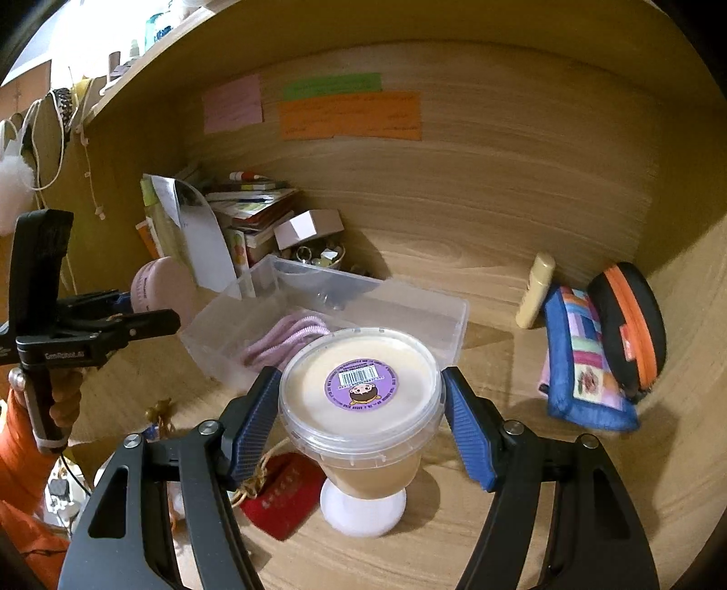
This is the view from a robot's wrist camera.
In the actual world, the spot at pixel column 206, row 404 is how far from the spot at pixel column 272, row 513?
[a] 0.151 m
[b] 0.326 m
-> a
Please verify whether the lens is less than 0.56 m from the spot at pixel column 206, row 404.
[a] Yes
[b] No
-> a
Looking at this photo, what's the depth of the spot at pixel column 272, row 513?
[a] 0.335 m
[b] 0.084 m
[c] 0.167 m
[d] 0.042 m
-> c
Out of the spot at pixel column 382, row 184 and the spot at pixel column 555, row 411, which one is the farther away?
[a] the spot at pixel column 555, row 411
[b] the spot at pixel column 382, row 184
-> b
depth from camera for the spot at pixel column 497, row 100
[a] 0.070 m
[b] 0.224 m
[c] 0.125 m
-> b
